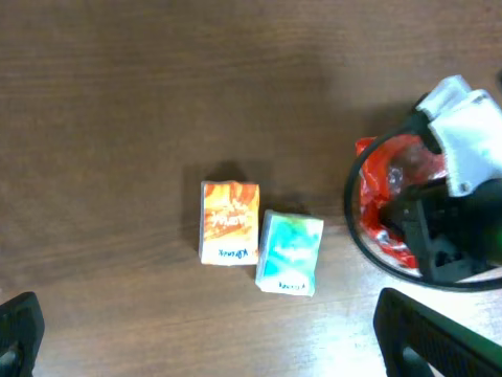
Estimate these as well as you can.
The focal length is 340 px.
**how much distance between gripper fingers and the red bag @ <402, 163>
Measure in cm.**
~29.9 cm

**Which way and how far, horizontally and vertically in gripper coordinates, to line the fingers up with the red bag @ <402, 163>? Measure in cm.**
right: 18.3 cm, down: 4.8 cm

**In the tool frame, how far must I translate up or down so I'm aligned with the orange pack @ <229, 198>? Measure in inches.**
down: 2.8 in

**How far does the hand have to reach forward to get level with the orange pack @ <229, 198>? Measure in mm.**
~201 mm

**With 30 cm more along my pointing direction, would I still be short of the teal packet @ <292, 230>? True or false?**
false

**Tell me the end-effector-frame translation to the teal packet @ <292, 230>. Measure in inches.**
right: 2.9 in, down: 3.9 in, forward: 7.6 in

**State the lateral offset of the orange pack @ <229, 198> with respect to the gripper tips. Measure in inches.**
right: 0.6 in

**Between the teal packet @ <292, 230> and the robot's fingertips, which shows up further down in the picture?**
the robot's fingertips

